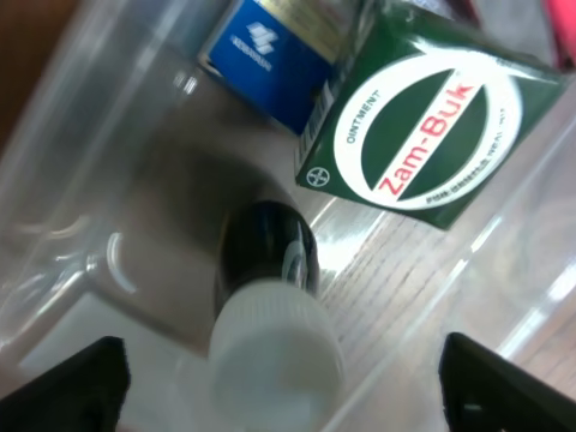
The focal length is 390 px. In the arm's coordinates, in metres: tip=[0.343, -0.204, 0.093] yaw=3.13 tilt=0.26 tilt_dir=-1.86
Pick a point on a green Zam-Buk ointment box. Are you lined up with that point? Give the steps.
Green Zam-Buk ointment box: pixel (435, 101)
Spot straight below the gripper: (269, 354)
Error right in the image ≈ 0.050 m
Error up in the image ≈ 0.064 m
Image right, in the arm's axes = (cos(yaw), sin(yaw)) = (cos(3.13), sin(3.13)) = (-1.000, 0.012)
Image up, in the arm's axes = (-sin(yaw), cos(yaw)) = (-0.012, -1.000)
Move = error right × image right + error up × image up = 0.050 × (-1.000, 0.012) + 0.064 × (-0.012, -1.000) = (-0.051, -0.063) m
Target = tip + move = (0.343, -0.204) + (-0.051, -0.063) = (0.292, -0.267) m
Length of the move = √((-0.051)² + (-0.063)²) = 0.081 m
Lined up (within 0.02 m)? 0.081 ≥ 0.02, so no
